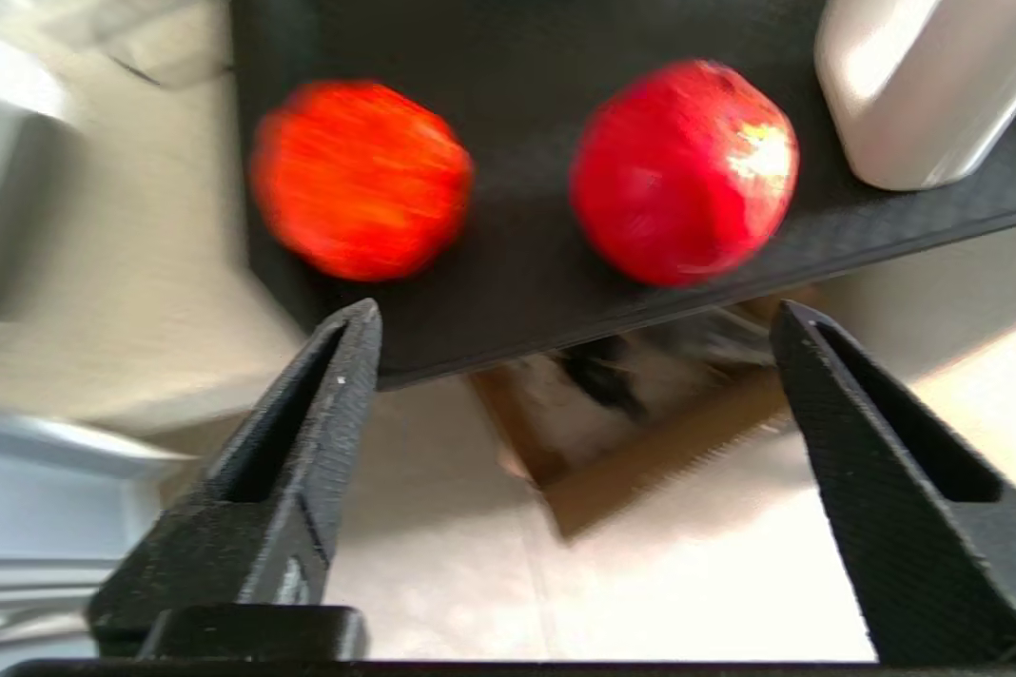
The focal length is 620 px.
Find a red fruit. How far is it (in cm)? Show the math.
Position in the image: (688, 157)
Edges: (602, 255), (762, 95)
Span in the image = sqrt((762 - 602)**2 + (255 - 95)**2) = 226 px
True span ~ 8.2 cm
Depth = focal length * true span / span in the image = 620 * 8.2 / 226 = 22.5 cm
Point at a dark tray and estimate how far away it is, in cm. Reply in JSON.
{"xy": [510, 60], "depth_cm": 33.2}
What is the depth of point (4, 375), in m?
0.333
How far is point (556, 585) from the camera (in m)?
1.059
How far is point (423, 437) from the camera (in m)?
1.157
